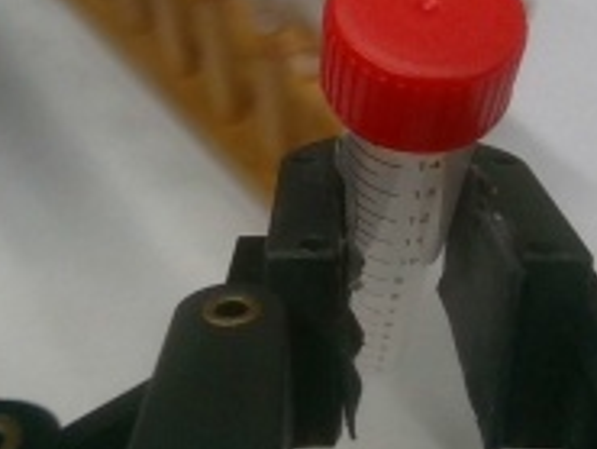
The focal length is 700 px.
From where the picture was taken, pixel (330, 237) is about 3.0 in away.
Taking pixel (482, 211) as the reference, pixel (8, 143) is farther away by 7.5 in.
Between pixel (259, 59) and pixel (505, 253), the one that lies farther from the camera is pixel (259, 59).
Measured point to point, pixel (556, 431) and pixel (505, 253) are 0.8 in apart.
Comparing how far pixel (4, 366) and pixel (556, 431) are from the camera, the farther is pixel (4, 366).
